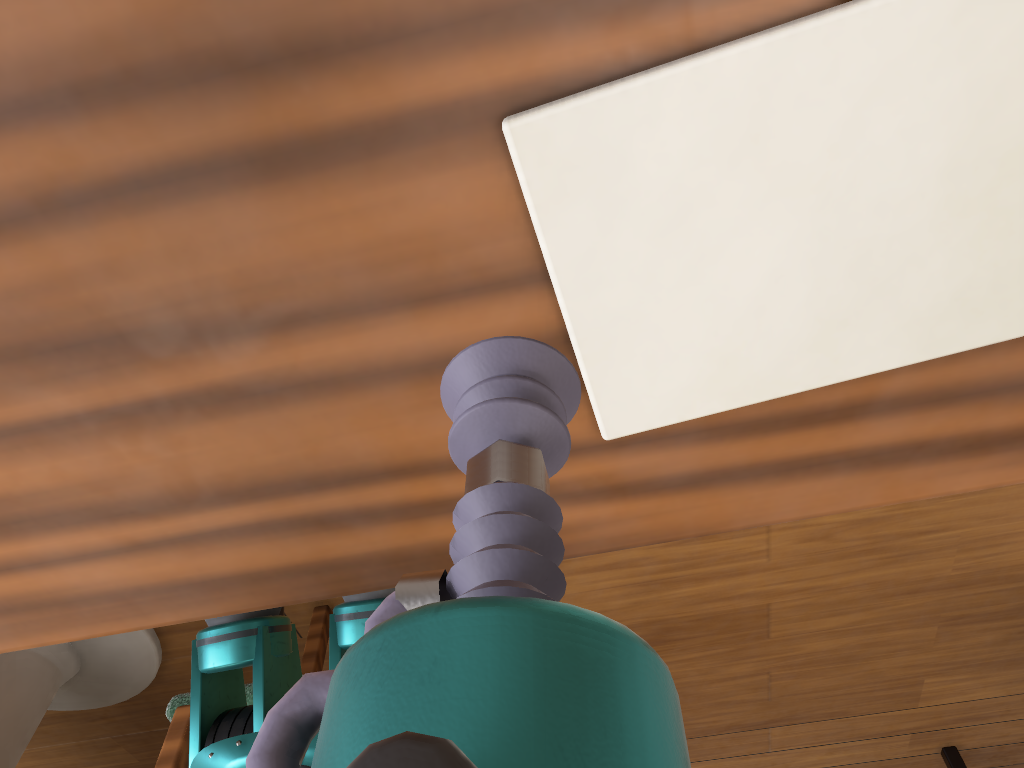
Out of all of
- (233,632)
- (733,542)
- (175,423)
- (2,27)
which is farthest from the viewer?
(733,542)

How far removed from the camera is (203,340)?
0.307 m

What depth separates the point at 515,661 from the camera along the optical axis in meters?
0.065

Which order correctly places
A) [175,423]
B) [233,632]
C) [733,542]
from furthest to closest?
[733,542], [233,632], [175,423]

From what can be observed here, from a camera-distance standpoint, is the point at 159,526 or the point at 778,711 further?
the point at 778,711

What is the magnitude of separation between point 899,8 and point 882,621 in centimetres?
217.3

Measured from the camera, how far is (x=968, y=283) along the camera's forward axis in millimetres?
291

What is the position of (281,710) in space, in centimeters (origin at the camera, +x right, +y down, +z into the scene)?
(-2.7, 3.9, 8.4)

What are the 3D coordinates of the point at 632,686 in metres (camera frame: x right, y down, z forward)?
(0.012, 0.029, 0.067)

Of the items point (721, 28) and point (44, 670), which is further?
point (44, 670)

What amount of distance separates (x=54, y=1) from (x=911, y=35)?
0.280 m

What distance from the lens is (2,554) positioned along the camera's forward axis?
1.275 ft

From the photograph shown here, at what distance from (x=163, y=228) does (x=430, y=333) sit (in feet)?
0.370

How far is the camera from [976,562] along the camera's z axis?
6.113 ft

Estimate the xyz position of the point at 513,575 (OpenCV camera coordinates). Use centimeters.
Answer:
(0.0, 2.4, 8.9)

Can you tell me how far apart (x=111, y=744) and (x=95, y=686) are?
46.3 centimetres

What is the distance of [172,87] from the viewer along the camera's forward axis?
0.244 meters

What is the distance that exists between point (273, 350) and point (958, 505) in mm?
1881

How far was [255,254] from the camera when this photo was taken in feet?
0.928

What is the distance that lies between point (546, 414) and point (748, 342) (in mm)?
220

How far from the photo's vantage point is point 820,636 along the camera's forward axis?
2054 millimetres

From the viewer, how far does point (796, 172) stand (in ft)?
0.853

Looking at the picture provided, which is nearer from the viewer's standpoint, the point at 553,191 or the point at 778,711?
the point at 553,191
